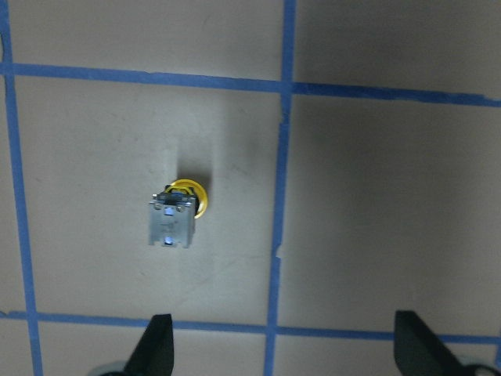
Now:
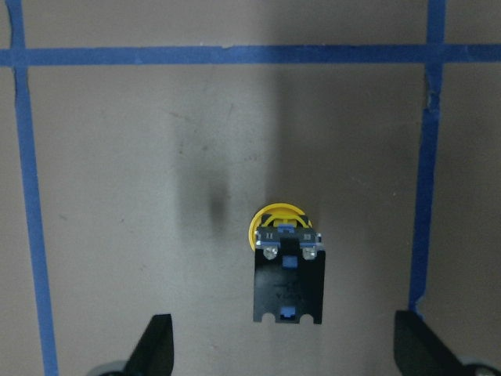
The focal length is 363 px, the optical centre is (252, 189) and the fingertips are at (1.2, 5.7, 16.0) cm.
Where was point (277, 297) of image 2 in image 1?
[162, 231]
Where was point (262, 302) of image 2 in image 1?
[153, 234]
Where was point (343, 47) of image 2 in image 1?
[227, 78]
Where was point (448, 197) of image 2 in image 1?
[295, 181]
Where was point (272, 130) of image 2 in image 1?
[180, 130]
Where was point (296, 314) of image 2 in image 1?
[173, 242]
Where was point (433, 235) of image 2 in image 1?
[286, 205]
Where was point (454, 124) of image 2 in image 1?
[298, 134]
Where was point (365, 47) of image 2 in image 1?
[242, 80]
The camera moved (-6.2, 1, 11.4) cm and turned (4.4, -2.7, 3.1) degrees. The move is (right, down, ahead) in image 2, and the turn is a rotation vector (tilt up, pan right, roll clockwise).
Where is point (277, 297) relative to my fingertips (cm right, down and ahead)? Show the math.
In image 1: (162, 231)
Lens distortion: small
Without the rotation = (162, 231) rotated by (-4.4, 2.7, -3.1) degrees = (182, 263)
Shift in x = 182 - 277 = -95 px
Pixels from centre = 182 - 252 = -70 px
Depth = (focal length * move right - pixels from centre * move ahead) / shift = (363 * (-6.2) - (-70) * 11.4) / (-95) = (-2250.6 - (-798)) / (-95) = -1452.6 / (-95) = 15.3 cm
Right of the camera = (x - centre x) * depth / focal length = (277 - 252) * 15.3 / 363 = 1.1 cm
Down from the camera = (y - centre y) * depth / focal length = (297 - 189) * 15.3 / 363 = 4.6 cm
From the fingertips = (right, down, depth) - fingertips = (1.1, 4.6, 15.3) - (1.2, 5.7, 16.0) = (-0.1, -1.1, -0.7) cm
Between the fingers? maybe
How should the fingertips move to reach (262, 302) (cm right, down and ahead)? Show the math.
In image 1: (153, 234)
Lens distortion: small
Without the rotation = (153, 234) rotated by (-4.4, 2.7, -3.1) degrees = (173, 267)
Shift in x = 173 - 262 = -89 px
Pixels from centre = 173 - 252 = -79 px
Depth = (focal length * move right - pixels from centre * move ahead) / shift = (363 * (-6.2) - (-79) * 11.4) / (-89) = (-2250.6 - (-900.6)) / (-89) = -1350 / (-89) = 15.2 cm
Right of the camera = (x - centre x) * depth / focal length = (262 - 252) * 15.2 / 363 = 0.4 cm
Down from the camera = (y - centre y) * depth / focal length = (302 - 189) * 15.2 / 363 = 4.7 cm
From the fingertips = (right, down, depth) - fingertips = (0.4, 4.7, 15.2) - (1.2, 5.7, 16.0) = (-0.8, -1.0, -0.8) cm
Between the fingers? maybe
